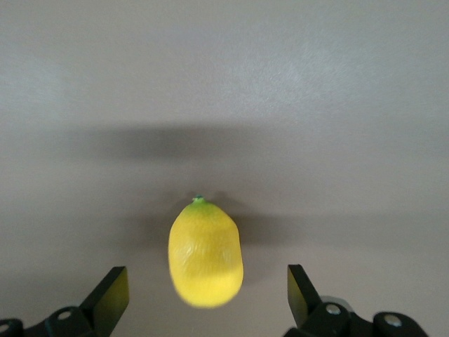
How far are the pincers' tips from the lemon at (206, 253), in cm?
3

